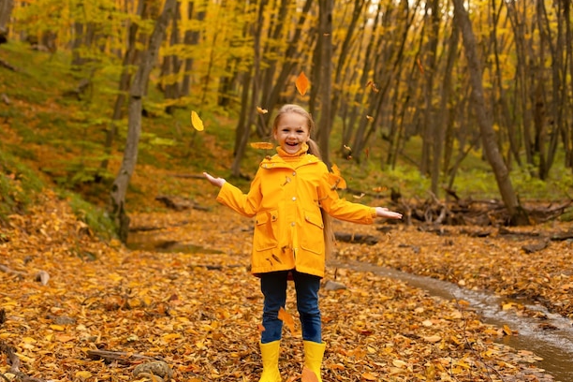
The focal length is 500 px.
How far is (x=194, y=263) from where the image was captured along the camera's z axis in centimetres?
748

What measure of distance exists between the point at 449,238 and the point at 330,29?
6157mm

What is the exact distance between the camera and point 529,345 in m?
4.23

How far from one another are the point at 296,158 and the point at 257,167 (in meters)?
17.2

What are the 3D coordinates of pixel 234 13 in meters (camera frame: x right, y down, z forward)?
(-1.90, -6.48, 18.44)

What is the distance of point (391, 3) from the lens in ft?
63.4

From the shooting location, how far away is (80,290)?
5.23m

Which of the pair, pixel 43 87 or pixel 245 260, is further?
pixel 43 87

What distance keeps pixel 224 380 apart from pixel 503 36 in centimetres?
2691

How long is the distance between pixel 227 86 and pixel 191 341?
19.6m

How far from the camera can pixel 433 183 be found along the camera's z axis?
1445 cm

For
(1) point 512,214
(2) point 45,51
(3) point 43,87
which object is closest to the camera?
(1) point 512,214

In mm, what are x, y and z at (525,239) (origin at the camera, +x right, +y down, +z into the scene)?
(4003, 807, 8435)

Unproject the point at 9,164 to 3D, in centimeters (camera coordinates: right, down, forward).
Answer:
(-475, -46, 866)

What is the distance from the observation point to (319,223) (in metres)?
3.22

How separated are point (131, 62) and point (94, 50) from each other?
6.22ft

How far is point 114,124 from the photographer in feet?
44.9

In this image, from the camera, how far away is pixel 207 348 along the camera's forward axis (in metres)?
3.75

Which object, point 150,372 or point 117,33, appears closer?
point 150,372

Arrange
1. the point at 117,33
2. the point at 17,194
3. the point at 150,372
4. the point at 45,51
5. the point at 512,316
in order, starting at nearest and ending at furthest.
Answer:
the point at 150,372 → the point at 512,316 → the point at 17,194 → the point at 117,33 → the point at 45,51

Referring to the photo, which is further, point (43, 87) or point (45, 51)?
point (45, 51)

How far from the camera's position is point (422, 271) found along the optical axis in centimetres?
743

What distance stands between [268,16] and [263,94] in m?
3.26
